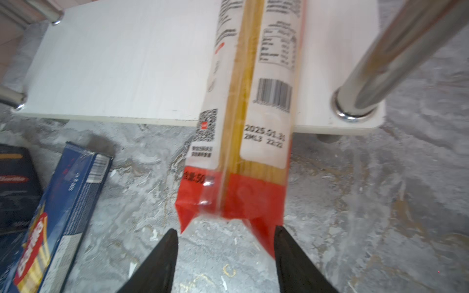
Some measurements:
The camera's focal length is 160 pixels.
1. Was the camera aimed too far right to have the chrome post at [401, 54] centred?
no
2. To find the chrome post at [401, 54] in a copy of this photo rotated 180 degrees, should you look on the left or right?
left
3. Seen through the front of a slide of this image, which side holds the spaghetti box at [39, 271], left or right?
left
